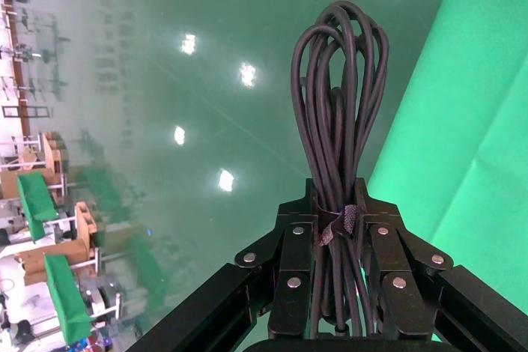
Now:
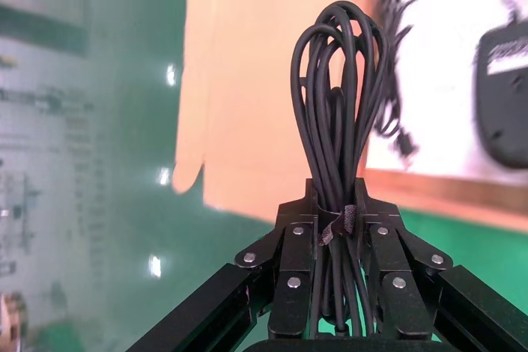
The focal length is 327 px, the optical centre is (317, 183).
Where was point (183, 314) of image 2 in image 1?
on the gripper
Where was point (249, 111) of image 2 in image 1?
out of view
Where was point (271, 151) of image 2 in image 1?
out of view
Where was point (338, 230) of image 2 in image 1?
moved
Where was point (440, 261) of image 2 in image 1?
on the gripper
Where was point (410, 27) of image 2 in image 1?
out of view
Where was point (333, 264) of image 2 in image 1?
moved
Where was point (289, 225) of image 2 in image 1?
on the gripper
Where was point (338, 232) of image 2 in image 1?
moved
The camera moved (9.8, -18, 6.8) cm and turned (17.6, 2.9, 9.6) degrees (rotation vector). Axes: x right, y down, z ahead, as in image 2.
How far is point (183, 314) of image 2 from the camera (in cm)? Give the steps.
Same point in image 1: it moves with the camera, so can't triangulate
Depth ≈ 8.4 cm
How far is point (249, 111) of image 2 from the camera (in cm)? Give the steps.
Same point in image 1: out of view, so can't triangulate
Depth ≈ 34.3 cm
